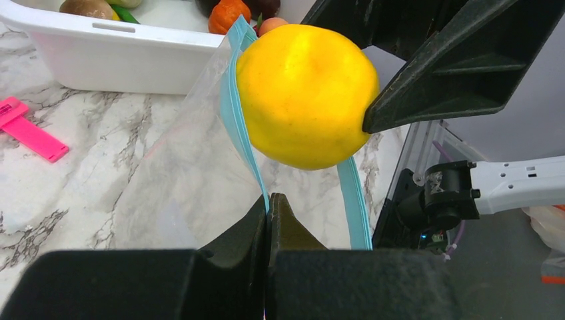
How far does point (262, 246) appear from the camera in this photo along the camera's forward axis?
8.1 cm

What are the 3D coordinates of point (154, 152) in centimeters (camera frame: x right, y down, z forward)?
(-17.7, -1.5, 38.9)

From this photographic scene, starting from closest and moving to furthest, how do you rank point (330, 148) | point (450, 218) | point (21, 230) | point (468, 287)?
point (330, 148)
point (21, 230)
point (450, 218)
point (468, 287)

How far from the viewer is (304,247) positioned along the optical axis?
0.079m

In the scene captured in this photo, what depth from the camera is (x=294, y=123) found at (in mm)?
131

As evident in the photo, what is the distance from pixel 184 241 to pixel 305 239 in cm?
31.4

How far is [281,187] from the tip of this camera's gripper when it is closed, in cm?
30.9

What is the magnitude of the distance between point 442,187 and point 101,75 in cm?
48.9

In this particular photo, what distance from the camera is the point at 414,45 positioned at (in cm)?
18.1

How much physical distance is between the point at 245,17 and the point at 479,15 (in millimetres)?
459

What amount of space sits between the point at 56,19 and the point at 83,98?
0.482 ft

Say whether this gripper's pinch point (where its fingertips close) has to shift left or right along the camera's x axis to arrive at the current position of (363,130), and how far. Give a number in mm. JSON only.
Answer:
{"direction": "right", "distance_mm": 43}

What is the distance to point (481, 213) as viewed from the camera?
40.0 centimetres

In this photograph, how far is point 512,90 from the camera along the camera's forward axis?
0.457ft

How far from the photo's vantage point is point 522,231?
0.643m

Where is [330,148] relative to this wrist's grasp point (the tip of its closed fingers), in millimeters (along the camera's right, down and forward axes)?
(28, -26, -15)

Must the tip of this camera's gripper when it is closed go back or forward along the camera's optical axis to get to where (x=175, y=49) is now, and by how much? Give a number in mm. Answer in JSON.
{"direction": "forward", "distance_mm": 188}

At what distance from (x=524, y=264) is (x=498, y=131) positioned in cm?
28.9

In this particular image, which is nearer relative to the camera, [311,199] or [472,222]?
[311,199]

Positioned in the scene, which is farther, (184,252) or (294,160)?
(294,160)

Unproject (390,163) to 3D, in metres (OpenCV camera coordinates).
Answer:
(0.212, -0.001, 0.578)

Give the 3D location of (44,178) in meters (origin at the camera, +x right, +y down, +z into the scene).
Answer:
(-0.285, 0.017, 0.338)

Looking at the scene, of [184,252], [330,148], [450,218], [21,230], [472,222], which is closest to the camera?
[184,252]

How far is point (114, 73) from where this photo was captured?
36.7 cm

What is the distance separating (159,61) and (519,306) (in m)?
0.743

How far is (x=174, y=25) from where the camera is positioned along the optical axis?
1.672 feet

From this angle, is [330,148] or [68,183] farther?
[68,183]
